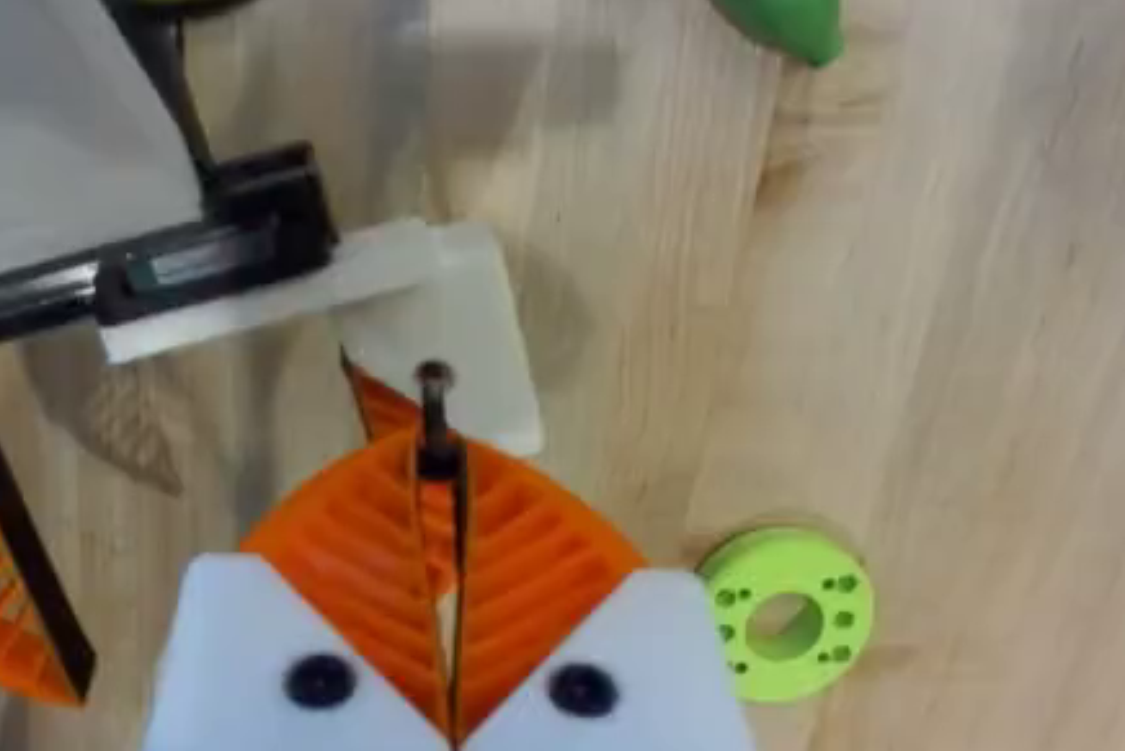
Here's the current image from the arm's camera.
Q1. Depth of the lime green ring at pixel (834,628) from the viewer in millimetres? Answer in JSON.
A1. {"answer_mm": 442}

